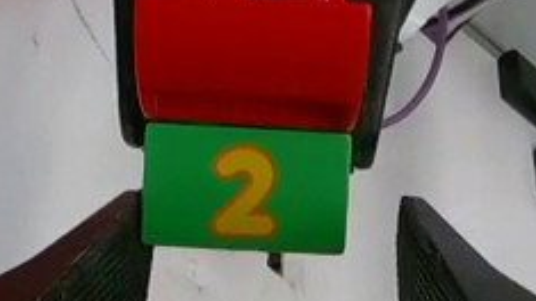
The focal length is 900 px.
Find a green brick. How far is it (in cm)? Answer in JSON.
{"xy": [208, 172], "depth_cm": 13.5}
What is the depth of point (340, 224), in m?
0.138
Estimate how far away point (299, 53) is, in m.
0.125
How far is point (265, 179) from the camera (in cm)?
13.6
